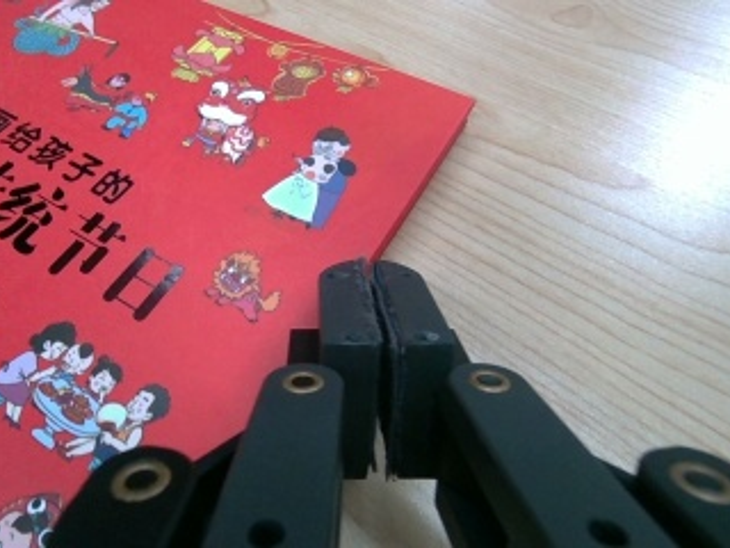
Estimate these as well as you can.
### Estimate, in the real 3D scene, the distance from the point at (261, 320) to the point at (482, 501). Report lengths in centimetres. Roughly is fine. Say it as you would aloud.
five centimetres

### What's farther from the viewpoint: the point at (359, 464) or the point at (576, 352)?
the point at (576, 352)

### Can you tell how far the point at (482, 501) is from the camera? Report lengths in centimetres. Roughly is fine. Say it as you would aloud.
six centimetres

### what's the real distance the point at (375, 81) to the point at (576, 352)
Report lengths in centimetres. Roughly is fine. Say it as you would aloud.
nine centimetres

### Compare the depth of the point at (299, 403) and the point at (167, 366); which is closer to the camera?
the point at (299, 403)

